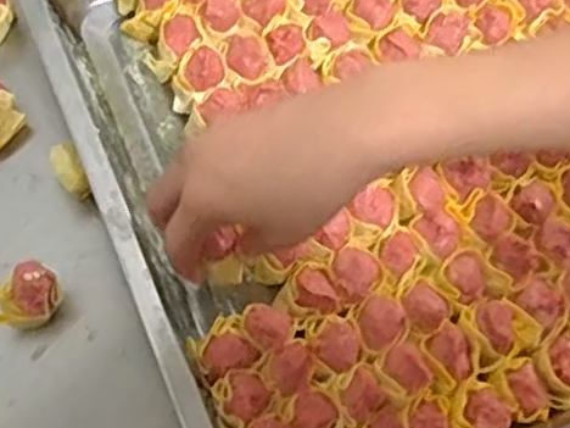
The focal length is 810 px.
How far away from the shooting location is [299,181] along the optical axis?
0.356 meters

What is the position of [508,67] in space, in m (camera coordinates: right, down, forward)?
(0.089, -0.059, 0.344)

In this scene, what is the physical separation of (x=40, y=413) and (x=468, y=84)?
0.291m

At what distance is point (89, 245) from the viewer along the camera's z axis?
48.6 centimetres

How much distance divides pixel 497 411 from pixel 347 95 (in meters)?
0.200

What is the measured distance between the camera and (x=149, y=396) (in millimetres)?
468

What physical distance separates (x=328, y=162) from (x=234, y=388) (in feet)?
0.467

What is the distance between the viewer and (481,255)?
18.52 inches

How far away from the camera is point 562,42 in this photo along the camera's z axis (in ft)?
1.129

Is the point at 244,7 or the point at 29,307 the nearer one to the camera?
the point at 29,307

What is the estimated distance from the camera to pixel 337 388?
434 millimetres

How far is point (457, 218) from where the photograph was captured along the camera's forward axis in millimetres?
475

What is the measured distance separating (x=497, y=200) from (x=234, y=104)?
6.32 inches

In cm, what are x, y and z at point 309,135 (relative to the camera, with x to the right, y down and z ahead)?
(1.0, -3.3, 35.3)

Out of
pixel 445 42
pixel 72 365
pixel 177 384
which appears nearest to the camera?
pixel 177 384

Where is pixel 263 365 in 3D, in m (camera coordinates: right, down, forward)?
(-0.012, 0.081, 0.433)

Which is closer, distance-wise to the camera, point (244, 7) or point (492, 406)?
point (492, 406)

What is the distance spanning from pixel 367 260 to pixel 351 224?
0.023m

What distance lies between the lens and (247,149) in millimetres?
359

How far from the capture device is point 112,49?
0.519 meters

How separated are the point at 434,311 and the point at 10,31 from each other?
314 millimetres

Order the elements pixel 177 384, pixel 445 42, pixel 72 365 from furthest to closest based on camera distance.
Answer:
pixel 445 42 > pixel 72 365 > pixel 177 384

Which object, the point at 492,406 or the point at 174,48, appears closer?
the point at 492,406
